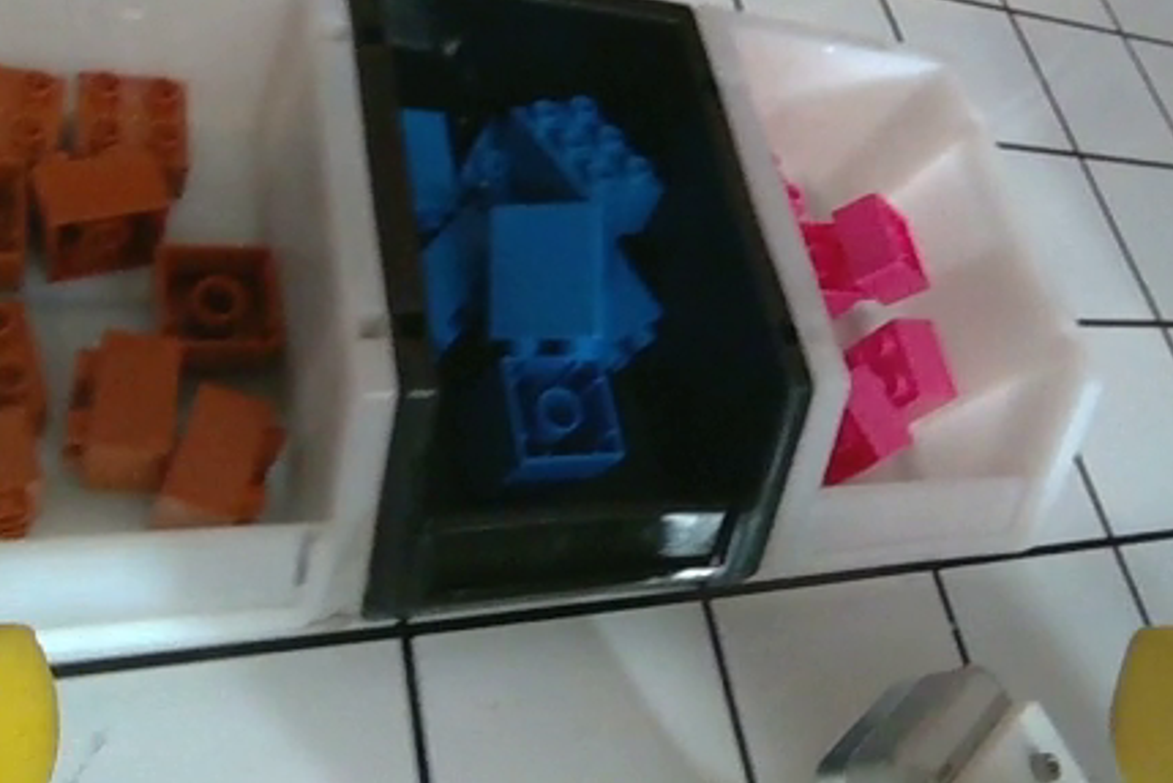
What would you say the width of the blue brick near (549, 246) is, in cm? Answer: 3.5 centimeters
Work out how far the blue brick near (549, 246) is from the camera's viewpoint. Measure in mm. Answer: 319 millimeters
